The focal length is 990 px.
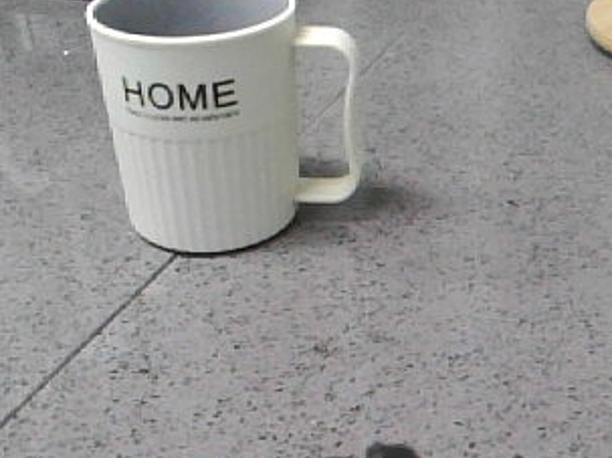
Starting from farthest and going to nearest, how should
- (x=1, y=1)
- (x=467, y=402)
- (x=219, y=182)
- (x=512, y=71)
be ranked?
(x=1, y=1) > (x=512, y=71) > (x=219, y=182) > (x=467, y=402)

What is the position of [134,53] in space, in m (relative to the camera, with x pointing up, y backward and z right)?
(0.065, -0.373, -0.063)

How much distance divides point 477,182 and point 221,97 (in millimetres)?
147

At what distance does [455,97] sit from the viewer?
22.01 inches

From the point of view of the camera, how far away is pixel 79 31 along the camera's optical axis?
2.233 ft

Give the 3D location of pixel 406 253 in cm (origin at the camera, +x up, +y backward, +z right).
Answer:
(-1.0, -41.9, 4.3)

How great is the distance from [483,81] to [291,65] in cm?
20.9

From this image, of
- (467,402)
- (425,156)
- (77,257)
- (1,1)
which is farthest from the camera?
(1,1)

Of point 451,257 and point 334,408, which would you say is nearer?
point 334,408

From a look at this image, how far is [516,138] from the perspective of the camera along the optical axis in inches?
20.06

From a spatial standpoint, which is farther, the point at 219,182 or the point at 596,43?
the point at 596,43

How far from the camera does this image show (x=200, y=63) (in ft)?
1.217

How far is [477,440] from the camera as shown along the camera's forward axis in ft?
1.047

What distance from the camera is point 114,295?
0.404 meters

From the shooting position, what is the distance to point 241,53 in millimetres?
374

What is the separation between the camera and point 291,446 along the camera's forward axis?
0.321m

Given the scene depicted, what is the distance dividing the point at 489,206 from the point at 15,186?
0.751 feet

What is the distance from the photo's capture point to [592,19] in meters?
0.617

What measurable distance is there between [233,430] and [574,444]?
4.38 inches

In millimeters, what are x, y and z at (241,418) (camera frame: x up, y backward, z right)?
(-64, -335, -22)

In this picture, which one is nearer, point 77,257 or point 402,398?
point 402,398

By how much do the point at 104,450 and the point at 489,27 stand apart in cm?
43.1

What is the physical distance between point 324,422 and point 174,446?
5.0 centimetres
